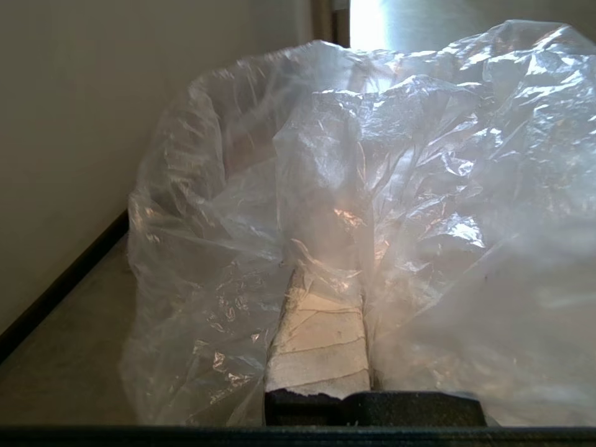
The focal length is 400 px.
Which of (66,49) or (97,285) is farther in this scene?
(97,285)

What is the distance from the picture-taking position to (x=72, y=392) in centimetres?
79.7

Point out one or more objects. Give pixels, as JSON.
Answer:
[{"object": "trash bag", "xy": [476, 205]}]

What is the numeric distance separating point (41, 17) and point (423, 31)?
1291mm

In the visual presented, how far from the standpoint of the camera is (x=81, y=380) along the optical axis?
31.87 inches

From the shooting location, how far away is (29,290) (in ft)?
3.274

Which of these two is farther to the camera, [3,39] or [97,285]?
[97,285]

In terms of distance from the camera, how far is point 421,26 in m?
1.633

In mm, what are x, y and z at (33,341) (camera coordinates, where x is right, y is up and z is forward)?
(-569, -255, 881)

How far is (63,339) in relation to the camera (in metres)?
0.875

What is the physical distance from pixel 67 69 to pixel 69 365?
0.592 m

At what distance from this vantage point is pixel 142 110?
3.796 feet

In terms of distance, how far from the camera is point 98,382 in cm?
80.3

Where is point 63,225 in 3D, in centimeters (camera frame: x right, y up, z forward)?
(-59.5, -0.6, 104.1)

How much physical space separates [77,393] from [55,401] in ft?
0.134

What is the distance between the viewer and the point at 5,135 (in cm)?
70.3

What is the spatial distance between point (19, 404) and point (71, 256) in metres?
0.398
